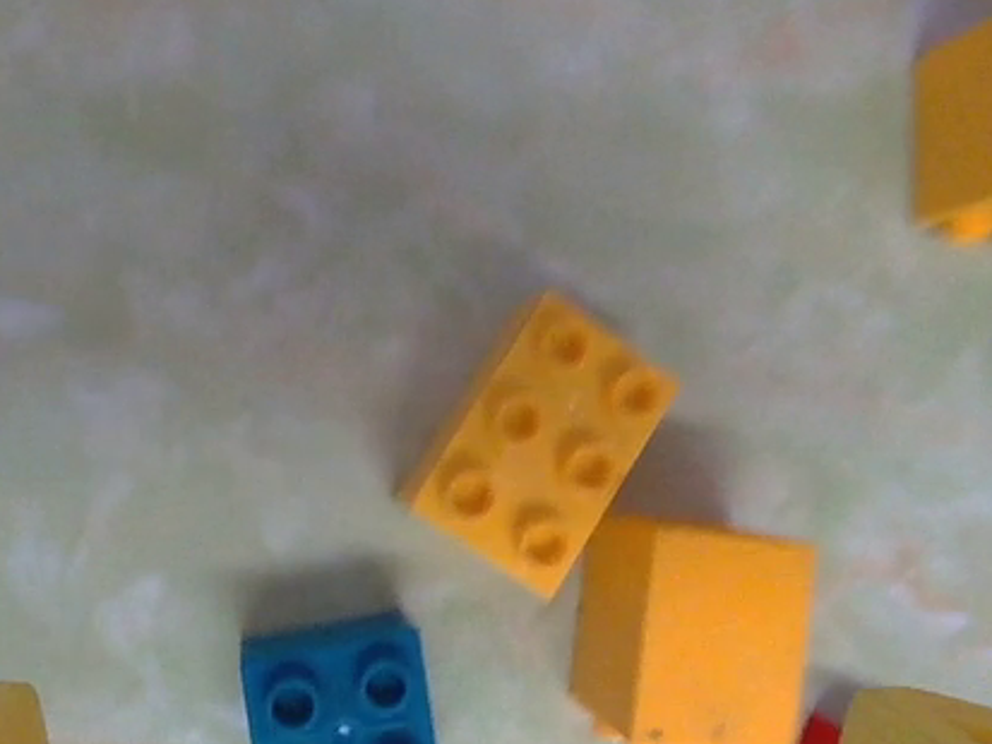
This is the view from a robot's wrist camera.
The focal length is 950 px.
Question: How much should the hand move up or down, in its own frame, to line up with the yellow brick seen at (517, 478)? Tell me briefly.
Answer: You'd move 2.7 cm down.

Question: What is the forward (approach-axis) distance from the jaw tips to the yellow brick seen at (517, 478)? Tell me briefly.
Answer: 7.3 cm ahead.

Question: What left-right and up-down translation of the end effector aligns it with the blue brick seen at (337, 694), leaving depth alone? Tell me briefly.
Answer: Jog 1.8 cm left and 5.7 cm down.

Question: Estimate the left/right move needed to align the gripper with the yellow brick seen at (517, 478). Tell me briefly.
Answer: Roughly 1.3 cm right for the yellow brick seen at (517, 478).

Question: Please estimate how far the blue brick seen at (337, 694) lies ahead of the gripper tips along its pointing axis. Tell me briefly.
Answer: 5.0 cm more.

